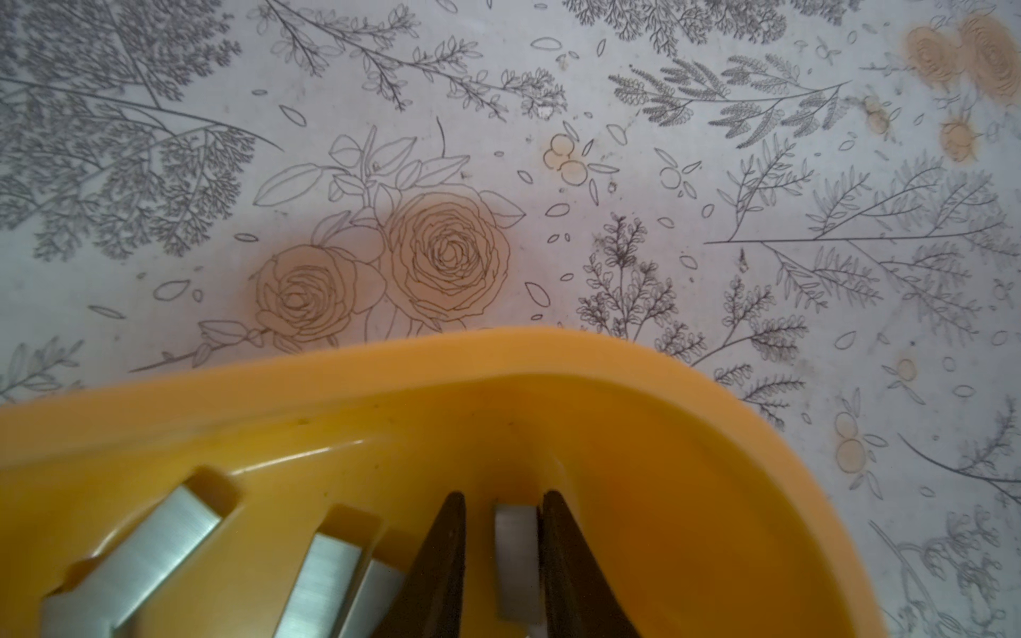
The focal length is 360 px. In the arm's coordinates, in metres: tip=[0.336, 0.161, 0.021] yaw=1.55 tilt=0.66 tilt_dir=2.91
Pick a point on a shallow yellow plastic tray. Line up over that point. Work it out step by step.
Shallow yellow plastic tray: pixel (370, 419)
Spot straight below the gripper: (500, 514)
Offset right in the image ≈ -0.034 m
Offset up in the image ≈ 0.023 m
Image right, in the arm's axes = (cos(yaw), sin(yaw)) = (cos(1.55), sin(1.55)) = (0.021, 1.000)
Image up, in the arm's axes = (-sin(yaw), cos(yaw)) = (-1.000, 0.021)
Move = offset right × image right + offset up × image up = -0.034 × (0.021, 1.000) + 0.023 × (-1.000, 0.021) = (-0.024, -0.034) m
Goal = tip + move = (0.336, 0.161) + (-0.024, -0.034) = (0.312, 0.127) m
Distance to move = √((-0.024)² + (-0.034)²) = 0.042 m
Lined up already (within 0.02 m)? 0.042 ≥ 0.02, so no
